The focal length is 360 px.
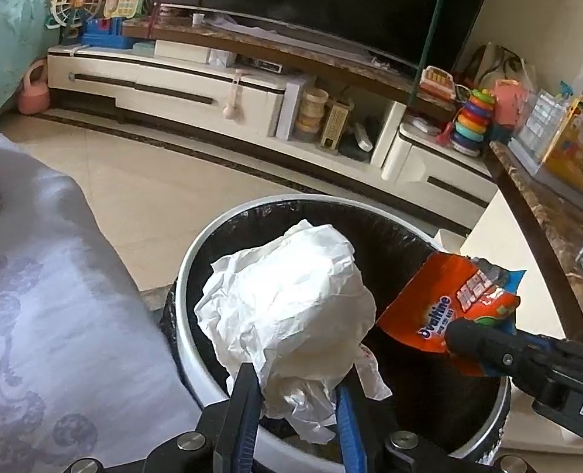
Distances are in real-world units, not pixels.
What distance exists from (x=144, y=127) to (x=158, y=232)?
593 millimetres

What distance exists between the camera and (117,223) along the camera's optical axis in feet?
2.904

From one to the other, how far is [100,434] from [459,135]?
1.174 meters

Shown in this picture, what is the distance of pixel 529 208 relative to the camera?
1.850 feet

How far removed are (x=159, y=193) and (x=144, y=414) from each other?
0.965 m

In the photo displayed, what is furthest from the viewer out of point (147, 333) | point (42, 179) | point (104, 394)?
point (42, 179)

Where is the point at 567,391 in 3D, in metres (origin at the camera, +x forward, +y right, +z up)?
(0.080, 0.084, -0.043)

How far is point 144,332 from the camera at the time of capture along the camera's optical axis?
162mm

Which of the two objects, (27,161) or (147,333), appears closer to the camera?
(147,333)

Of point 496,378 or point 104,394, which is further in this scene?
point 496,378

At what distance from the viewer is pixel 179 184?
1067 mm

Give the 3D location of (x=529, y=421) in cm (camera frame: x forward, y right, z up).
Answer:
(58.2, 50.7, -37.3)

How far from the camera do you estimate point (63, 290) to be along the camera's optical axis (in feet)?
0.538

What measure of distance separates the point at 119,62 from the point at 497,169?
1.265m

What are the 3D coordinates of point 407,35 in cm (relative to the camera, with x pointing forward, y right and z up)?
(103.7, 37.2, 67.4)

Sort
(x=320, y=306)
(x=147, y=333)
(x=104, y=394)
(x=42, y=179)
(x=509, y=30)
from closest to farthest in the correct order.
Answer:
1. (x=320, y=306)
2. (x=104, y=394)
3. (x=147, y=333)
4. (x=42, y=179)
5. (x=509, y=30)

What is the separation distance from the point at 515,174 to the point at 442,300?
0.663 meters

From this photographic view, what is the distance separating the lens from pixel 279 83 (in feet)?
3.610

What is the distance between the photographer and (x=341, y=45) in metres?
1.133

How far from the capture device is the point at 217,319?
120 mm

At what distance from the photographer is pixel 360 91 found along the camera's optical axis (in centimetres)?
120.5

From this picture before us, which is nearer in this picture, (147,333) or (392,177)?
(147,333)

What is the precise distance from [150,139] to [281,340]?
4.256ft
